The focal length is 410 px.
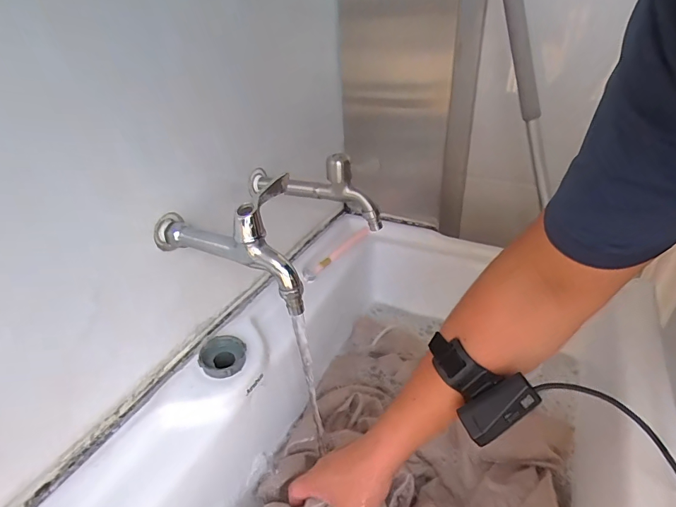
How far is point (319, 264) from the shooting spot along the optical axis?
68.2cm

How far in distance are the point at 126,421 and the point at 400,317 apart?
481 mm

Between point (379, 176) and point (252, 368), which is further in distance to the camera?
point (379, 176)

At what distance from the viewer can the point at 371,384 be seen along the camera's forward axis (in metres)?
0.634

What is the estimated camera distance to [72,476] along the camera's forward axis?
0.370 meters

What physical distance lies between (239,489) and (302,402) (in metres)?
0.143

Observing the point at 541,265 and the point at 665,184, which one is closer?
the point at 665,184

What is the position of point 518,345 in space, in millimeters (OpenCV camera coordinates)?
(168, 86, 377)

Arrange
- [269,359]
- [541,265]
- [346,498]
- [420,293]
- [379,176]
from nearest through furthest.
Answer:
[541,265]
[346,498]
[269,359]
[420,293]
[379,176]

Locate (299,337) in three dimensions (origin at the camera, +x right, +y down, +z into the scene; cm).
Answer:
(-3.8, 8.4, 40.3)

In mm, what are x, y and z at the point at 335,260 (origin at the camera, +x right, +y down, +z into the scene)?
(-4, 12, 701)

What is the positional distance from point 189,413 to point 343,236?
1.385 ft

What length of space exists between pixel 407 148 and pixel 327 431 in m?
0.771

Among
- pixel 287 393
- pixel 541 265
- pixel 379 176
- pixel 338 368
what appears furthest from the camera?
pixel 379 176

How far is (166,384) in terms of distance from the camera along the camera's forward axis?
450 millimetres

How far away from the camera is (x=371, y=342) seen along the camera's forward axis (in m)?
0.708

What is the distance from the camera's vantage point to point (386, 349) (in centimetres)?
70.2

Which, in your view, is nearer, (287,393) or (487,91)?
(287,393)

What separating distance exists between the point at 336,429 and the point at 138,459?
26.5 cm

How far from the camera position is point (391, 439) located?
0.403m

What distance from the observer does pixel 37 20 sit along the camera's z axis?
0.814 ft

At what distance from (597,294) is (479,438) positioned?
0.544ft

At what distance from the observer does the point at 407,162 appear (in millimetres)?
1105
